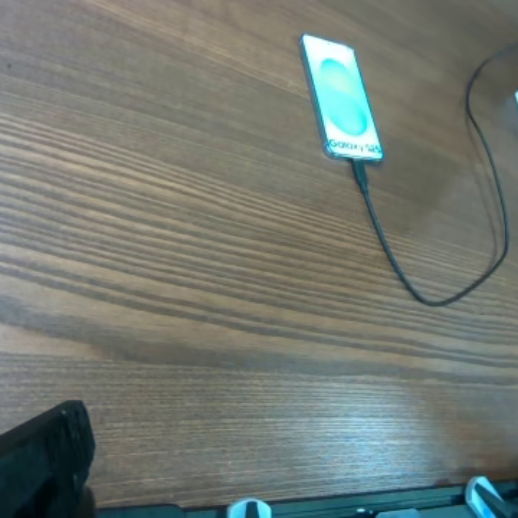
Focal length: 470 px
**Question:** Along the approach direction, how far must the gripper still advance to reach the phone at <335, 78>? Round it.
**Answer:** Approx. 45 centimeters.

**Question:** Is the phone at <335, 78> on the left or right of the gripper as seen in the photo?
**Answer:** Right, no doubt.

